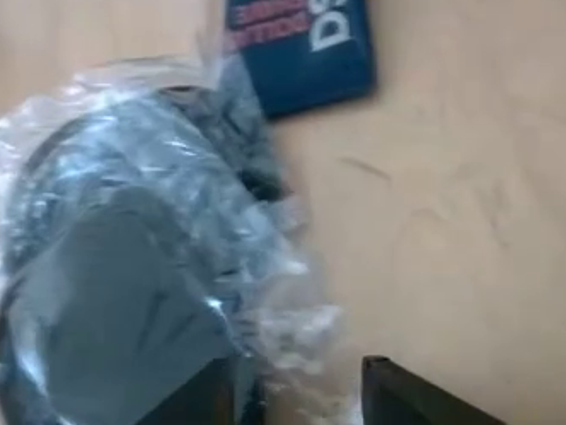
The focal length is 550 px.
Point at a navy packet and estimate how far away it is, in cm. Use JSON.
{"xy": [299, 17], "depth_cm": 13.5}
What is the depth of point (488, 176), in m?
0.11
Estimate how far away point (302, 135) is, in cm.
13.7
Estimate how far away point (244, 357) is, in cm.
12.0
